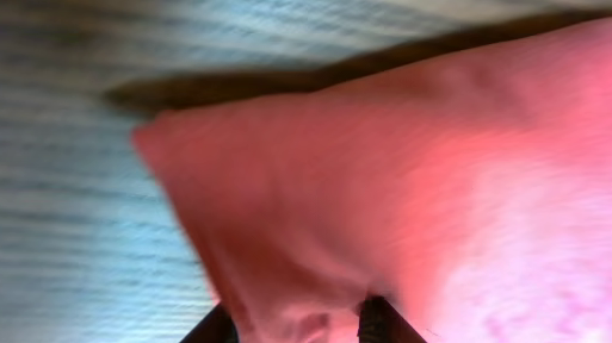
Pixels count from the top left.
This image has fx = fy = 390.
Question: alignment move for the red cloth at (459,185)?
1. right 49 mm, up 14 mm
2. left 49 mm, up 14 mm
Answer: 1

Question: How far is the red cloth beyond where the jaws currently end, along the gripper axis?
1. 20 mm
2. 75 mm
3. 147 mm
4. 39 mm
Answer: 4

